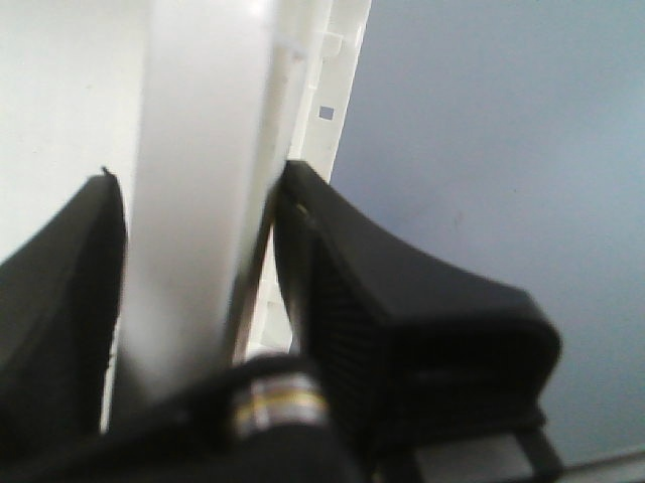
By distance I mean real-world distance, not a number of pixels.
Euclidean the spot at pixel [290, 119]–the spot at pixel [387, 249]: 43 mm
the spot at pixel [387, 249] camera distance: 81 mm
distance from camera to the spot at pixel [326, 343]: 86 mm
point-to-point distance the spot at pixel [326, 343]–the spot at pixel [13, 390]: 46 mm
